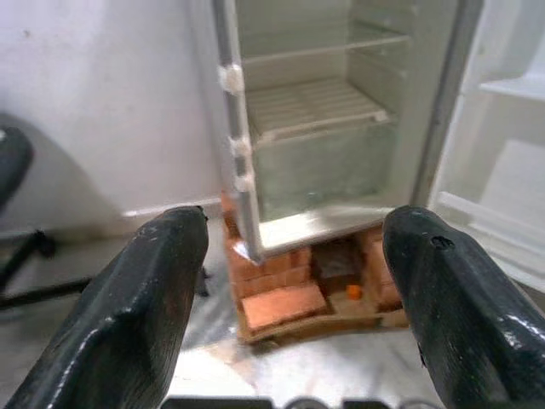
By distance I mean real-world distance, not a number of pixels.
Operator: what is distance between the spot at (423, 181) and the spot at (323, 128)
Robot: A string stretched from the spot at (423, 181) to the spot at (323, 128) would measure 27.3 cm.
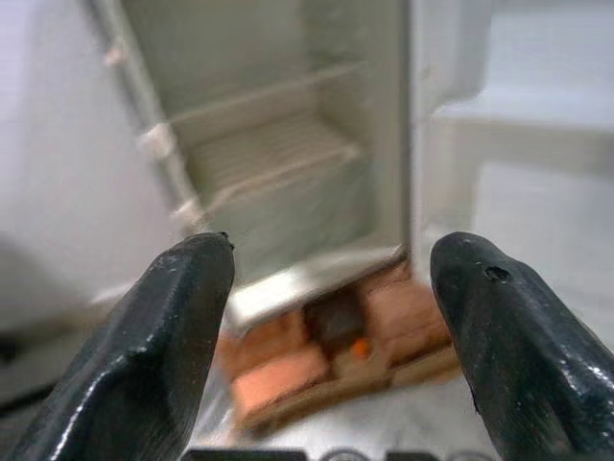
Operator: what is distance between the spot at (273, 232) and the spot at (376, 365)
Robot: A string stretched from the spot at (273, 232) to the spot at (376, 365) would measure 40.2 cm.
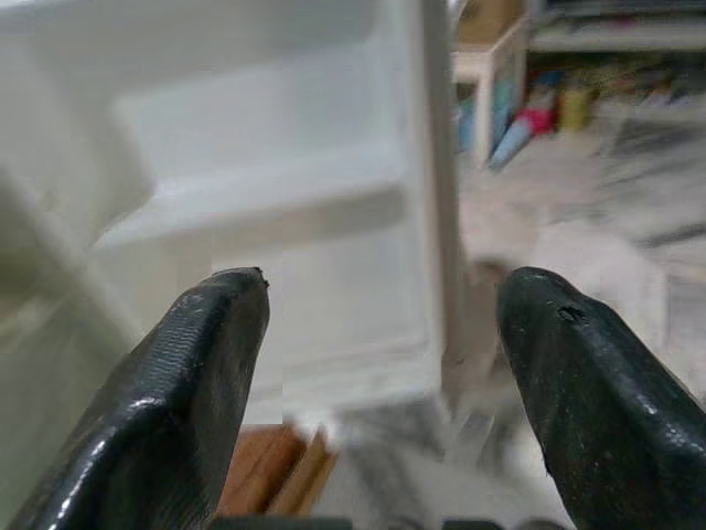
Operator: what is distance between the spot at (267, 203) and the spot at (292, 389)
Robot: A string stretched from the spot at (267, 203) to the spot at (292, 389) would measure 31.8 cm.
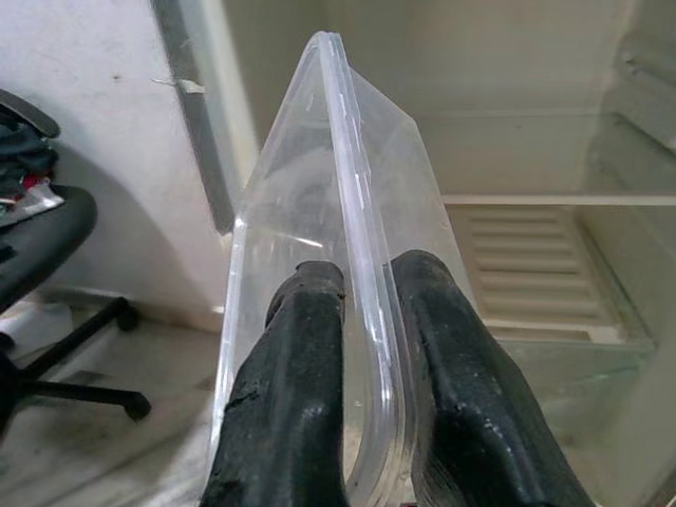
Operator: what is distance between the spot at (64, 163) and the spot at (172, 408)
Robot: A string stretched from the spot at (64, 163) to the spot at (172, 408) would measure 60.8 cm.
